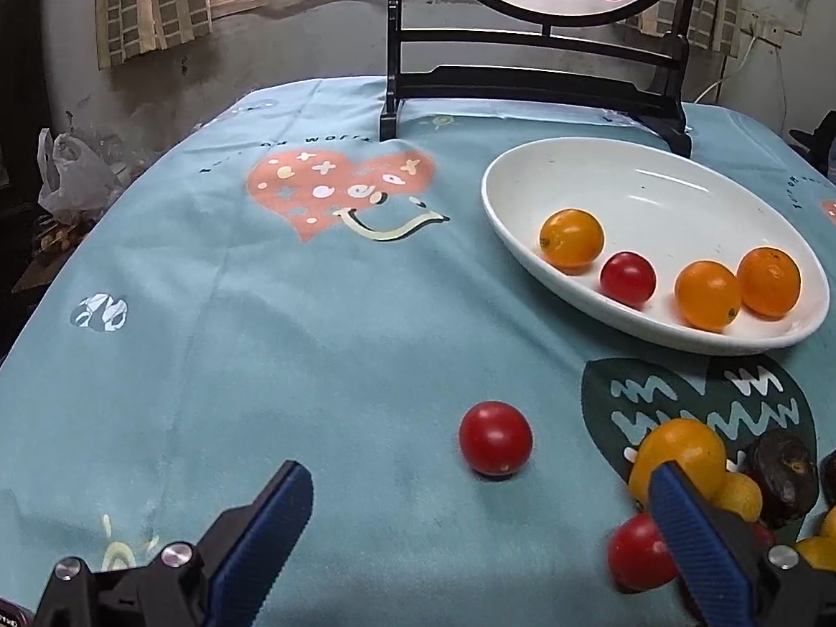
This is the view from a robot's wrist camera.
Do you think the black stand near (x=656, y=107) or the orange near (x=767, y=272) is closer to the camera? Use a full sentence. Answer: Checking the black stand near (x=656, y=107) against the orange near (x=767, y=272), the one with less depth is the orange.
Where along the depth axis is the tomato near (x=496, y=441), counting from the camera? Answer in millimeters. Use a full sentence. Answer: The distance from the camera to the tomato near (x=496, y=441) is 162 mm.
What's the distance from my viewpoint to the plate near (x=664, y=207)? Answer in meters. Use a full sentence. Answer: The distance from the camera to the plate near (x=664, y=207) is 0.337 m.
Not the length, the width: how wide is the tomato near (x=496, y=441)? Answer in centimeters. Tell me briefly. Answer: The estimated width of the tomato near (x=496, y=441) is 2.8 cm.
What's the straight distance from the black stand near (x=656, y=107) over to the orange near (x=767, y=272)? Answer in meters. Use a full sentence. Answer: The 3D distance between the black stand near (x=656, y=107) and the orange near (x=767, y=272) comes to 0.360 m.
